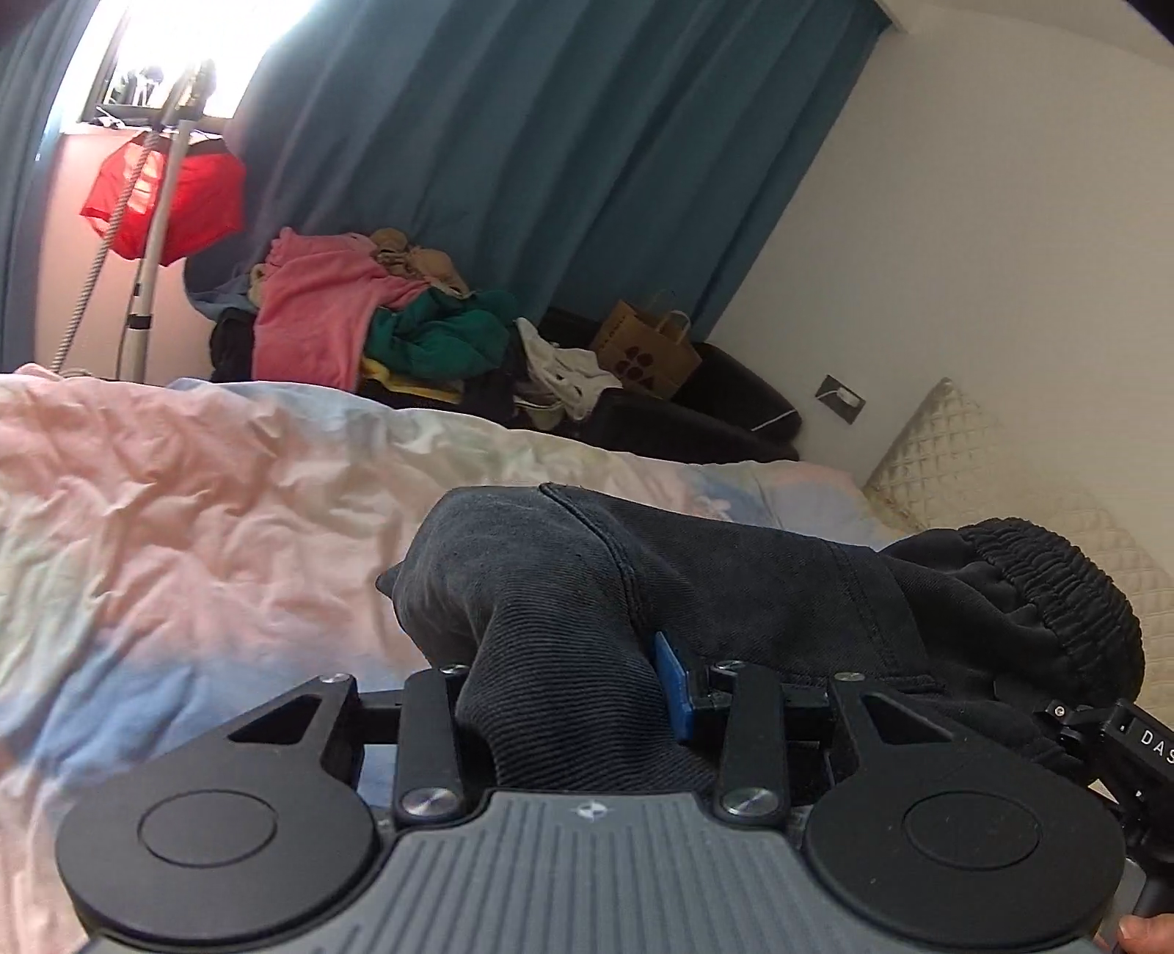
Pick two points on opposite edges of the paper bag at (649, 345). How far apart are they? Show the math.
True size ≈ 33.5 cm
Edges: (609, 316), (690, 375)
Size in pixels = √((690 - 609)² + (375 - 316)²) = 100 px
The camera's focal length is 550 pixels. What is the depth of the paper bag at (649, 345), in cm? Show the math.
Distance from the camera = focal length · true size / size in pixels = 550 · 33.5 / 100 = 184.2 cm
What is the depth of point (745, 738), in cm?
7.7
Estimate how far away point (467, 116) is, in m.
1.27
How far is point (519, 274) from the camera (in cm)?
165.6
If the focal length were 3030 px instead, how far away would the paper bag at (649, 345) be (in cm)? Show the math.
Distance from the camera = focal length · true size / size in pixels = 3030 · 33.5 / 100 = 1015.0 cm
